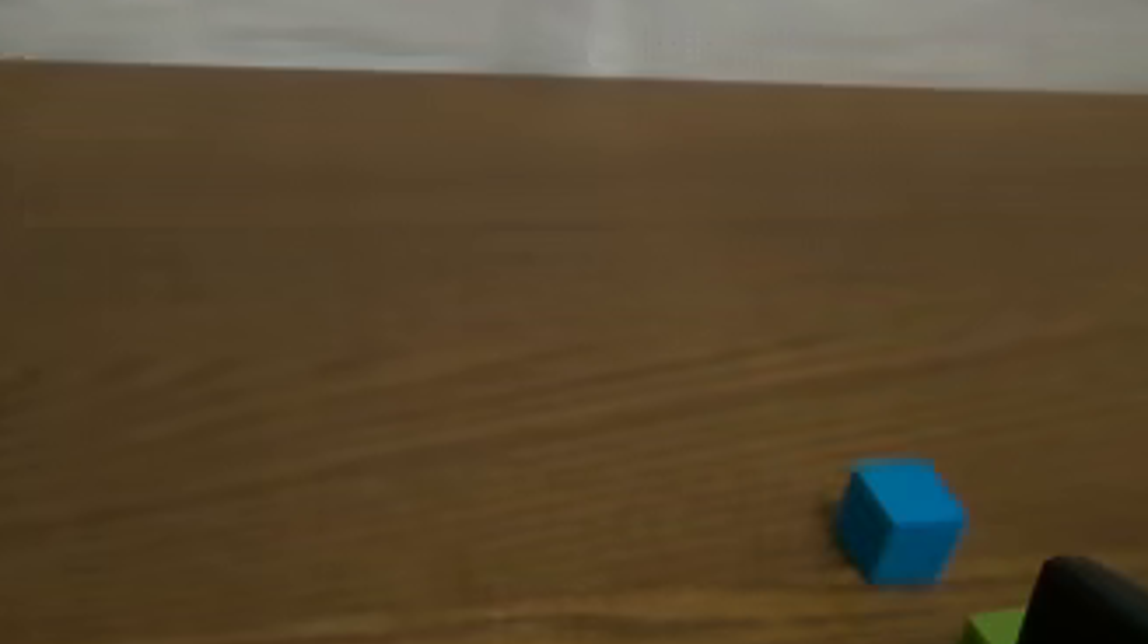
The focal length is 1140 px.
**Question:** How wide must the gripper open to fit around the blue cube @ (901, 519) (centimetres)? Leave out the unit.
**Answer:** 3.7

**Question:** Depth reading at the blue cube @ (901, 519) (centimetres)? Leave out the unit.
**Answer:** 34.3

